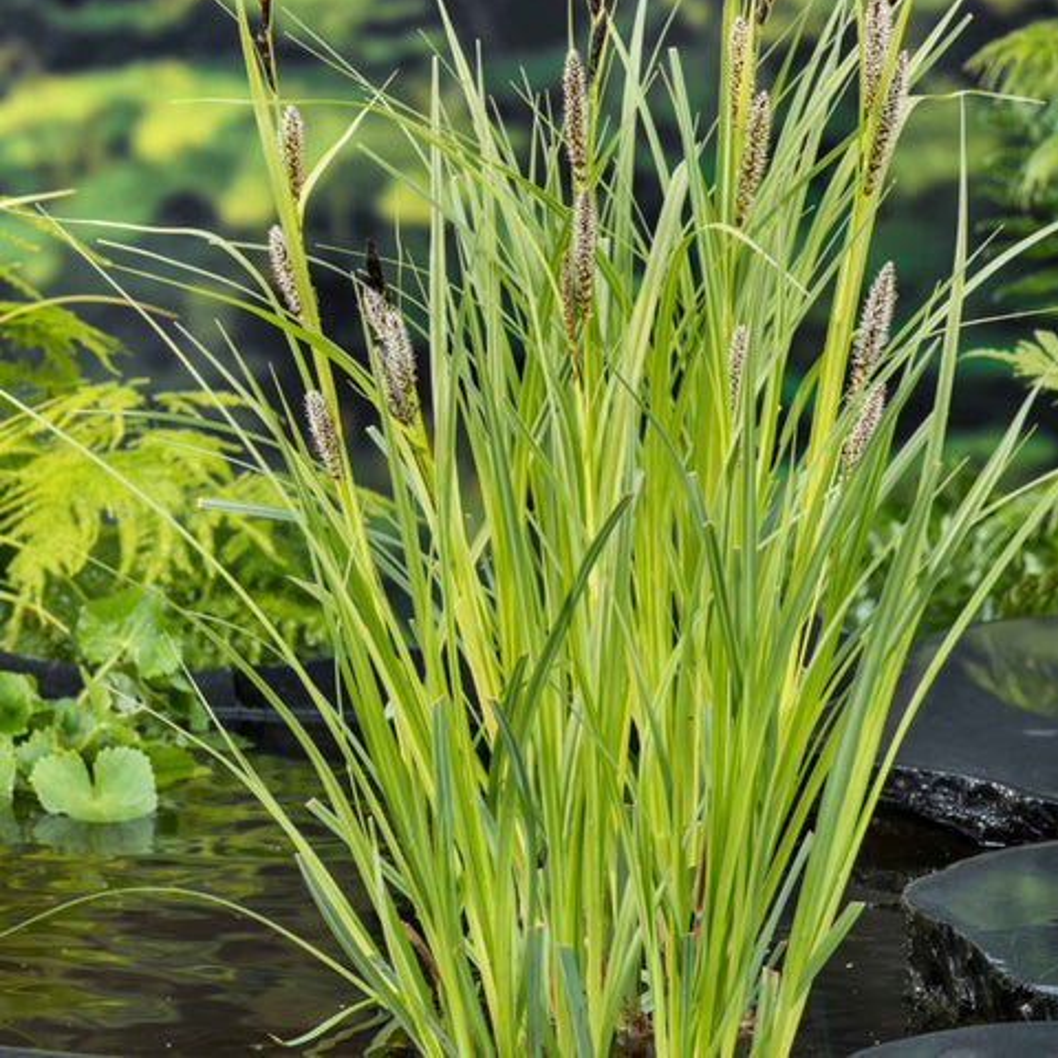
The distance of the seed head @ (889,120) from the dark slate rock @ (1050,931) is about 28.4 cm.
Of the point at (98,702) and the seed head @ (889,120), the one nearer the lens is the seed head @ (889,120).
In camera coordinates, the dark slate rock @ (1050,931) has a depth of 76.8 cm.
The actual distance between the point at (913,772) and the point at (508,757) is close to 48.3 cm.
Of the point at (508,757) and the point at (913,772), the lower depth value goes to the point at (508,757).
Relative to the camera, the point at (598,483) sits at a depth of 65.8 cm.
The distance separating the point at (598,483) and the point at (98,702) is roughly 53.5 cm.
